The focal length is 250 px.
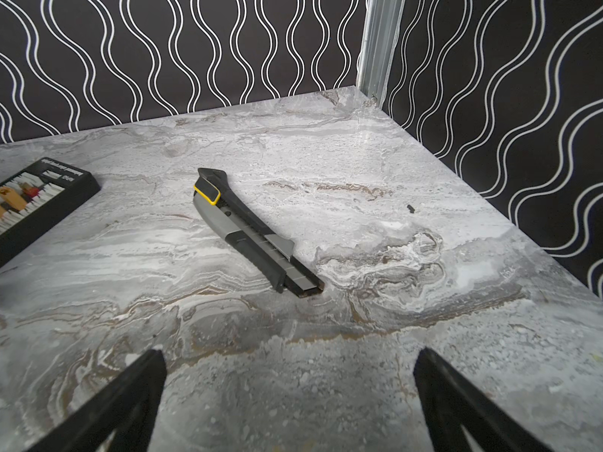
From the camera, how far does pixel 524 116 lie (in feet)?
0.803

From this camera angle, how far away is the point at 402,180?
0.256 meters

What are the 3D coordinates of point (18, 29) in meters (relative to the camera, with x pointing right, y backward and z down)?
(-0.329, -0.279, -0.213)

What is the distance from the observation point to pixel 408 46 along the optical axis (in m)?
0.366

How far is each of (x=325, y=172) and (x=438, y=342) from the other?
0.171 meters

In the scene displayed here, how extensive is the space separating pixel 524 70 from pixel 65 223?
435 mm

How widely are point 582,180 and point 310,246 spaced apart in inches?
9.10

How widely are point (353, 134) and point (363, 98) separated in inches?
4.05

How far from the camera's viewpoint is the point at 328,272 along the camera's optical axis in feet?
0.620

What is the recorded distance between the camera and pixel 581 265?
9.15 inches

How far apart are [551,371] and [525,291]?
0.049 meters

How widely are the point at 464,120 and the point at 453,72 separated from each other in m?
0.055

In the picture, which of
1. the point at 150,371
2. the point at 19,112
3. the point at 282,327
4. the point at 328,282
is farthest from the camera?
the point at 19,112

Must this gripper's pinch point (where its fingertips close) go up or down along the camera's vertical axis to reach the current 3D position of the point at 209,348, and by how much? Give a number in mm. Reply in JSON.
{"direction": "down", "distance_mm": 21}

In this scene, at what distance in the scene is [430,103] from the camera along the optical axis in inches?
13.77

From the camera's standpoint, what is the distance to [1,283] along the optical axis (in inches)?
7.11

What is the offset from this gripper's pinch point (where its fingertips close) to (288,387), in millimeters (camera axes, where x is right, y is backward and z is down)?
(-5, -46, 35)

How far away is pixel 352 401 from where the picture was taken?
0.138 metres

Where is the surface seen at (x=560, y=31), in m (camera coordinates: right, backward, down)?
(0.207, -0.206, -0.145)

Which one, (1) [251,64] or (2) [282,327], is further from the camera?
(1) [251,64]

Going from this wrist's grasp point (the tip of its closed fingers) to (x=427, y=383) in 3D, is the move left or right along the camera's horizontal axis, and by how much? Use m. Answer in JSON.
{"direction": "right", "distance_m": 0.047}

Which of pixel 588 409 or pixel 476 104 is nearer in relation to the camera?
pixel 588 409

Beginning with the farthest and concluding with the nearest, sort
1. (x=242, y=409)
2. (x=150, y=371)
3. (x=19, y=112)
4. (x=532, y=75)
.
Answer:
(x=19, y=112) → (x=532, y=75) → (x=242, y=409) → (x=150, y=371)

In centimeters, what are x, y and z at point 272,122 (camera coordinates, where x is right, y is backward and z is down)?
(-3.9, -33.5, -12.9)

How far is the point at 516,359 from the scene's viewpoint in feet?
0.497

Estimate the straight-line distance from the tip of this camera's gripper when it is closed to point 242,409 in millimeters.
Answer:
64

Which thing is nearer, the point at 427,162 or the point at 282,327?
the point at 282,327
